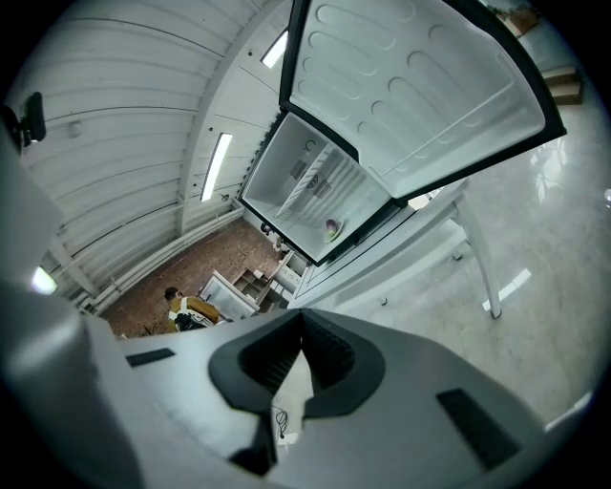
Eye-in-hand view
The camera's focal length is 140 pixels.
Measured from the camera, the eggplant at column 331, row 226 is sixty-two centimetres away.
A straight line from the spot at column 267, row 117 to the eggplant at column 331, row 226 would be three hundred eleven centimetres long.
Between the spot at column 227, row 138 and the spot at column 393, row 149, the lens is nearest to the spot at column 393, row 149.
The distance from the camera to the spot at column 199, row 227 is two hundred seventy-two centimetres.
The distance from the spot at column 199, row 227 to the spot at column 393, row 149 is three hundred fifty centimetres.
The distance between the lens and the spot at column 234, row 234 is three hundred fifty-seven centimetres.
The direct distance between the spot at column 234, row 234 and the spot at column 431, row 230 works out to three hundred ninety-three centimetres.
Of the spot at column 267, row 117 and the spot at column 216, row 244, the camera is closer to the spot at column 267, row 117.
